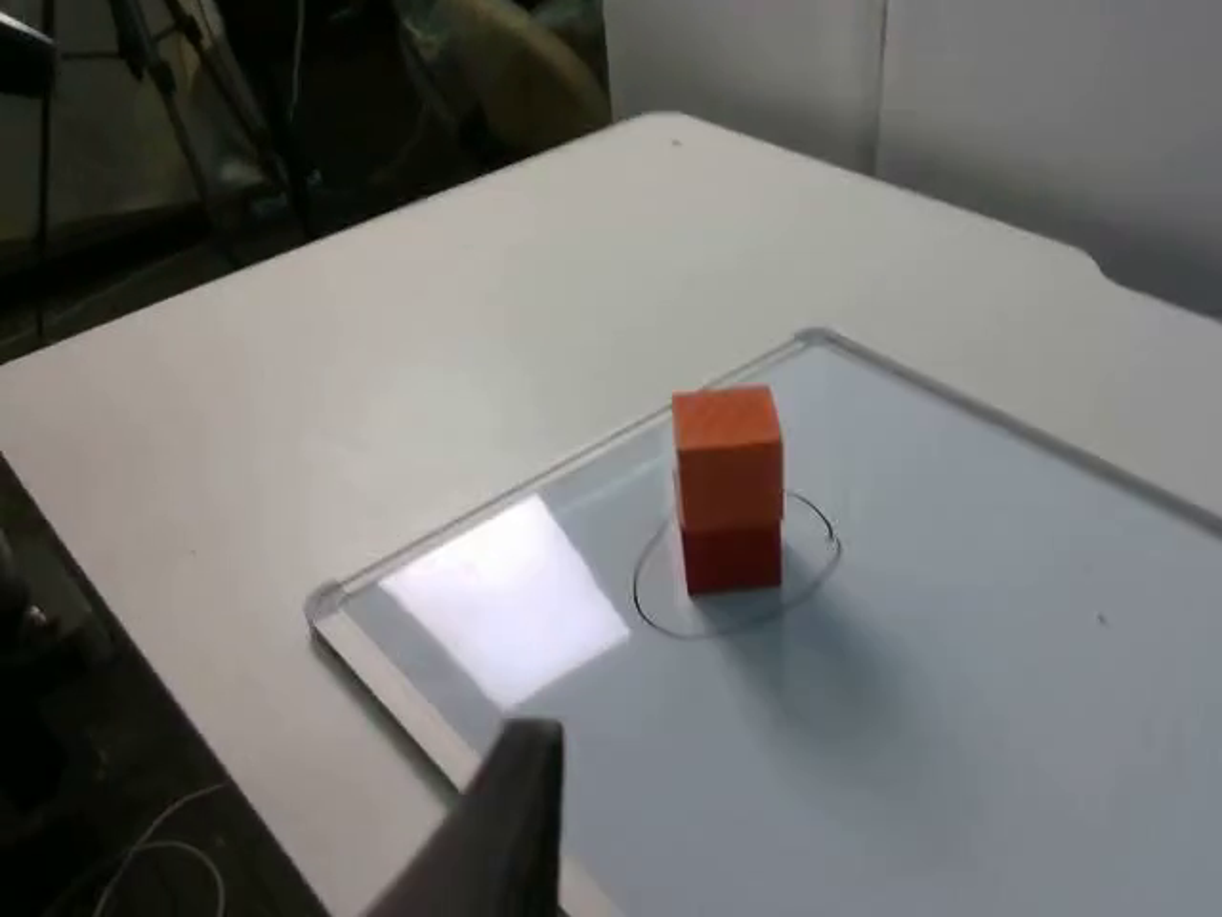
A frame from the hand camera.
Could you tell me the width of the orange cube at pixel (728, 428)? Round it.
5 cm

Camera distance of the orange cube at pixel (728, 428)? Round it.
55 cm

What would a ruler say the orange cube at pixel (728, 428) is, lengthwise? Round it.
7 cm

